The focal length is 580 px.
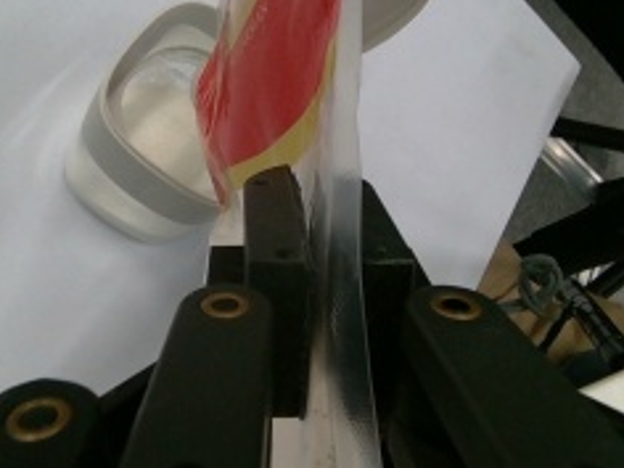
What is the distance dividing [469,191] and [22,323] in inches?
12.00

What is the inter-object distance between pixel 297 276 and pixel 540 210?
149.9cm

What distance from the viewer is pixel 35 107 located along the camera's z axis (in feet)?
0.91

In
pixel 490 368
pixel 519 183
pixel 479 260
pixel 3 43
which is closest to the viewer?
pixel 490 368

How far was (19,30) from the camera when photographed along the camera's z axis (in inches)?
11.00

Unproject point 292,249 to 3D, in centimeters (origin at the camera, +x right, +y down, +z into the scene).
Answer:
(-0.3, 0.2, 8.5)

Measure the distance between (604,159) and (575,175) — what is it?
110mm

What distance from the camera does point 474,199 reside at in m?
0.42

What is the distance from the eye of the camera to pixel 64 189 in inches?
11.04

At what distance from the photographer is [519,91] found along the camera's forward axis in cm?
46.3

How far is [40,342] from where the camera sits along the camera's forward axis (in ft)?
0.87

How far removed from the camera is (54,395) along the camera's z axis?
0.06 metres

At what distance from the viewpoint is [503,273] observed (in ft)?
1.59

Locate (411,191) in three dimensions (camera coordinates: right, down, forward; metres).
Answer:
(0.065, -0.029, 0.395)

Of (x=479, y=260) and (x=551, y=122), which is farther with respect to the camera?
(x=551, y=122)

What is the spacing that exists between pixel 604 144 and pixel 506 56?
111.7 centimetres

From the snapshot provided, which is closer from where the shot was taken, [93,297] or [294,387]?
[294,387]

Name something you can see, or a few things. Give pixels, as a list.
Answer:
- clear plastic bag [281,62]
- small open container [141,152]
